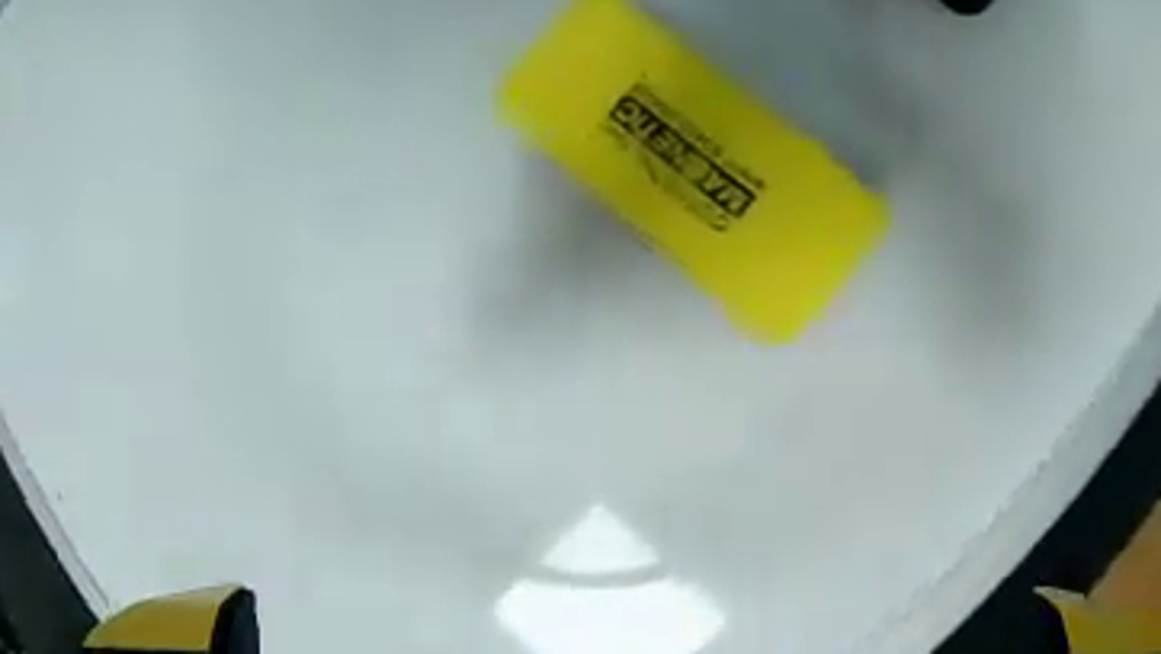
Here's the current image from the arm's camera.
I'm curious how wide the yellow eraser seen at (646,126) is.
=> About 0.048 metres across.
